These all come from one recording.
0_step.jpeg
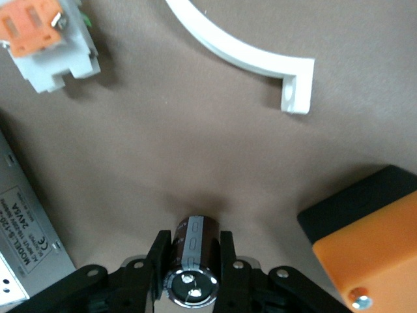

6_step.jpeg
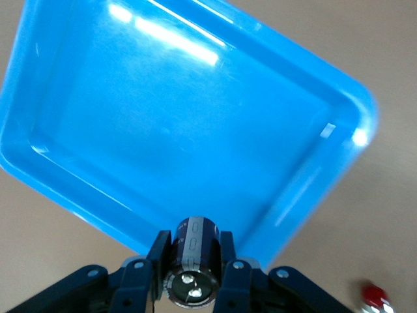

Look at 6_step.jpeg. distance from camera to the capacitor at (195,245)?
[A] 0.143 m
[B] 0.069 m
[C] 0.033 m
A
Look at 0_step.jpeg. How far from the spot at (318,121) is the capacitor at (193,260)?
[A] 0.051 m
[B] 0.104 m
B
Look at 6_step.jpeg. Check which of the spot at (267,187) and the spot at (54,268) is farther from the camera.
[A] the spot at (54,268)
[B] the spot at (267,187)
A
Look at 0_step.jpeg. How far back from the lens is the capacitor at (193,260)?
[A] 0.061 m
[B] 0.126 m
B
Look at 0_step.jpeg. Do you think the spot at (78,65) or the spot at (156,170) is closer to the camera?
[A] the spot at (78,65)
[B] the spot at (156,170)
A
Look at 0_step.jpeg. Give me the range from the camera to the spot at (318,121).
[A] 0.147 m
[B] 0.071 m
A
